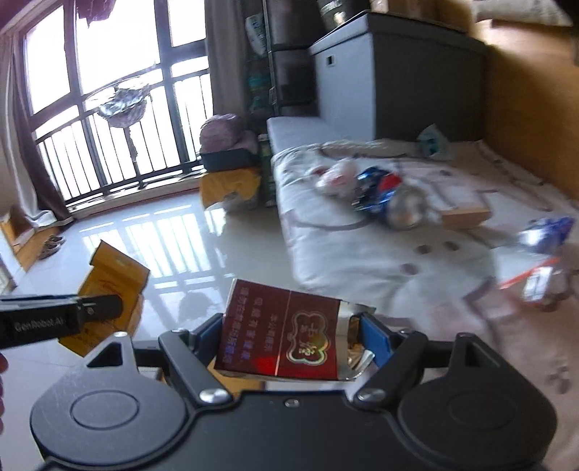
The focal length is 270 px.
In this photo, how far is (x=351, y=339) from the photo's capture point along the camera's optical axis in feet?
0.413

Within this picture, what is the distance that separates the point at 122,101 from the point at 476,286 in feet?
5.489

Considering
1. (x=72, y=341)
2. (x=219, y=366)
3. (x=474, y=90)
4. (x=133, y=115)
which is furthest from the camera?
(x=133, y=115)

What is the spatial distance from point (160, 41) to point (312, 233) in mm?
2060

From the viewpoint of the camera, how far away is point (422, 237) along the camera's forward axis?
310mm

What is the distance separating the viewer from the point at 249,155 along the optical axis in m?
1.376

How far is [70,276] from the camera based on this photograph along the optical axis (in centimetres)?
121.6

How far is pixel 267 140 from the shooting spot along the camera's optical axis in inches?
52.56

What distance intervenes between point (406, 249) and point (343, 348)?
0.680 ft

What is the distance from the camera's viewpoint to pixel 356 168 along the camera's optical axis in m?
0.340

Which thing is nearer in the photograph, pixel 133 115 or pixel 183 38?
pixel 133 115

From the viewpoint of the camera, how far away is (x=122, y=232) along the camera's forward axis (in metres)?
1.580

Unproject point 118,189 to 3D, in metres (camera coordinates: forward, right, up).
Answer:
(1.936, -1.552, 0.546)

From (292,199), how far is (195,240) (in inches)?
43.74

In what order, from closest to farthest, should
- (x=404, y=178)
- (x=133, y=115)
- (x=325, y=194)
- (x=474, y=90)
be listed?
1. (x=325, y=194)
2. (x=404, y=178)
3. (x=474, y=90)
4. (x=133, y=115)

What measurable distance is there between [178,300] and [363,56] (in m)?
1.064

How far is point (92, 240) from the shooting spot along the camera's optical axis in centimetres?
155.6

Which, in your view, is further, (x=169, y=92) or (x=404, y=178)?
(x=169, y=92)

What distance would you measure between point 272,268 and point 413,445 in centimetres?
111.6

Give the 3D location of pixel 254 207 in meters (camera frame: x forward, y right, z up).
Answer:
(1.580, -0.247, 0.265)

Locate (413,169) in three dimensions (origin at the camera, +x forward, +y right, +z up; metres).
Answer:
(0.494, 0.239, 0.168)

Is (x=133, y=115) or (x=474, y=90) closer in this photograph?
(x=474, y=90)

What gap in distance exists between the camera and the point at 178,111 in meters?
1.674
